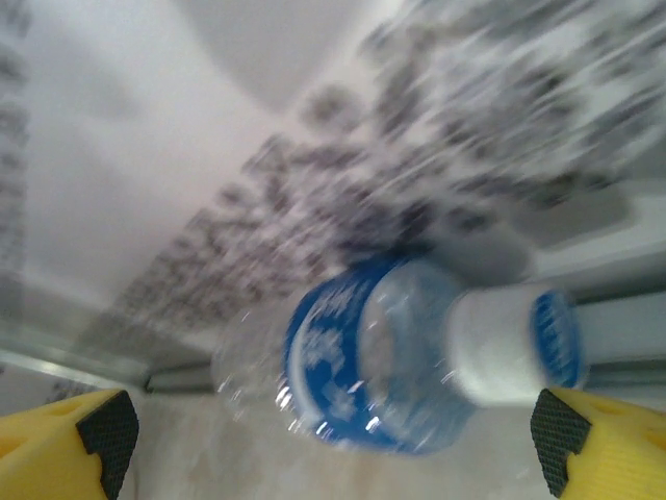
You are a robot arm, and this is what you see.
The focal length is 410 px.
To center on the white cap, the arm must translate right.
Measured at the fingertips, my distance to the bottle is 3 centimetres.
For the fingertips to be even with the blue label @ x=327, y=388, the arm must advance 3 centimetres.
